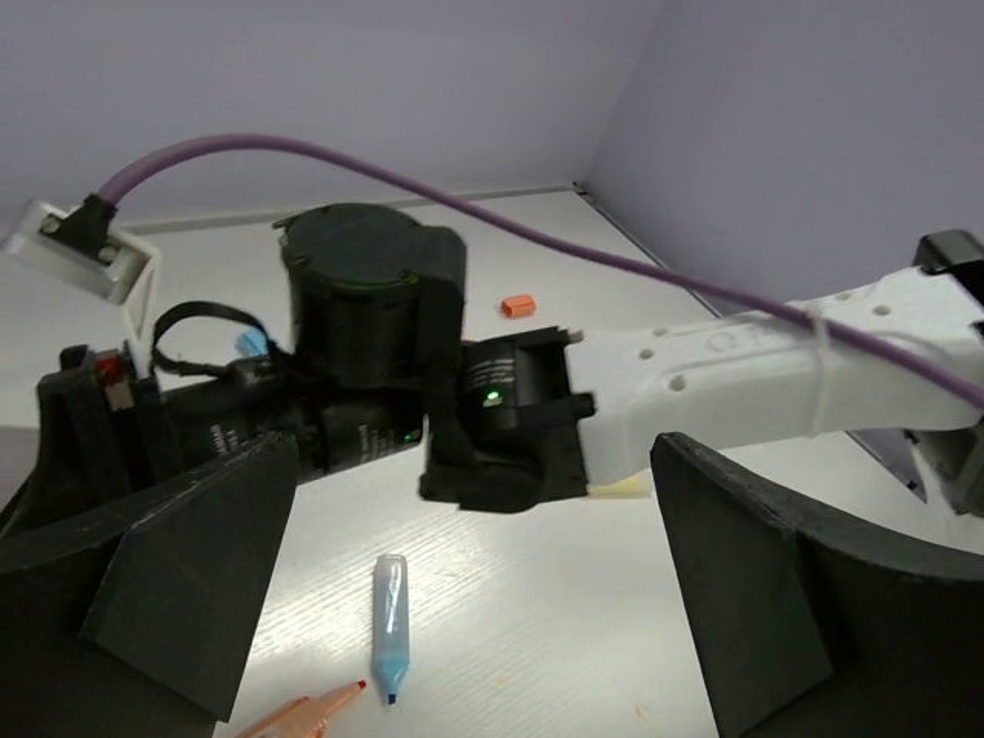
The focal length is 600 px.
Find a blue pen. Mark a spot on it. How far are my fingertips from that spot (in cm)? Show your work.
Where the fingertips would meet: at (472, 443), depth ≈ 14.9 cm
Blue pen: at (391, 615), depth ≈ 42.3 cm
Forward = object depth − fingertip depth = 42.3 − 14.9 = 27.4 cm
Right of the fingertips ≈ -6.8 cm
Down from the fingertips ≈ 15.1 cm
Distance = √(forward² + right² + down²) = √(27.4² + (-6.8)² + 15.1²) = 32.0 cm
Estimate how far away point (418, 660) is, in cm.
41.6
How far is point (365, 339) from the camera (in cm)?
21.0
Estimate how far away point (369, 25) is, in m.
0.648
